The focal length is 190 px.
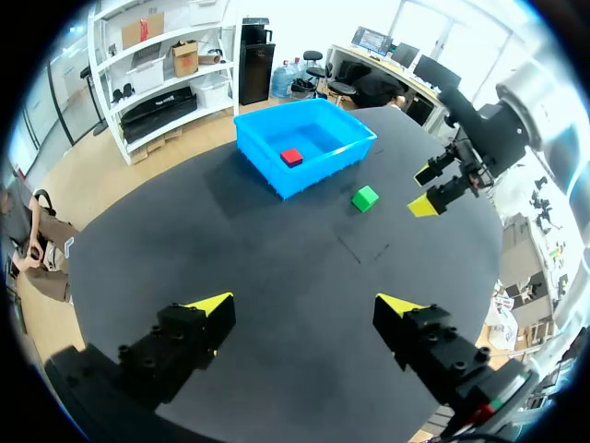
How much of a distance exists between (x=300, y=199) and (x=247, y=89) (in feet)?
6.141

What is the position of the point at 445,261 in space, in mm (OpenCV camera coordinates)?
(289, 73, 314)

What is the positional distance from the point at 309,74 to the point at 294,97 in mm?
417

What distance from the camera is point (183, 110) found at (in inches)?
47.13

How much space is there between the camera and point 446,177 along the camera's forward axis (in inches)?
18.55

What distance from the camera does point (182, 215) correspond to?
262 millimetres

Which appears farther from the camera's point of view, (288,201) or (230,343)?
(288,201)

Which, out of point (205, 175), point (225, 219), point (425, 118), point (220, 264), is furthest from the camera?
point (425, 118)

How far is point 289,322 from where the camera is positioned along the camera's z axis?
220 millimetres

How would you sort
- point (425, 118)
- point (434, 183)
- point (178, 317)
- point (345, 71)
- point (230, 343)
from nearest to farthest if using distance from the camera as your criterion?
point (178, 317), point (230, 343), point (434, 183), point (425, 118), point (345, 71)

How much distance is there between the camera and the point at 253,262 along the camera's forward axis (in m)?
0.251

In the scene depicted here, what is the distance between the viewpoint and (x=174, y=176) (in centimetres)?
29.4

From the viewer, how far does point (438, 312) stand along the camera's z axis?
2.72 inches

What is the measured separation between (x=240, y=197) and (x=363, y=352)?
296 mm

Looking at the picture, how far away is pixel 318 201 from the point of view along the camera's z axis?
12.60 inches

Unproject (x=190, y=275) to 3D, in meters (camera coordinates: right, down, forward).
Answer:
(-0.152, 0.066, 0.222)

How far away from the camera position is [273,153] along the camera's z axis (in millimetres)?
257

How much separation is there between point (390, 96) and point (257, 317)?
2.146m

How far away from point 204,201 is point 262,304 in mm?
183

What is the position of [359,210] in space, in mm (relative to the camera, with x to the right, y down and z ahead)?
(97, -26, 328)

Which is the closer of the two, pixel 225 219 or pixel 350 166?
pixel 225 219

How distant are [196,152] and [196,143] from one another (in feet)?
0.403

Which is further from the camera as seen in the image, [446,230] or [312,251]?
[446,230]
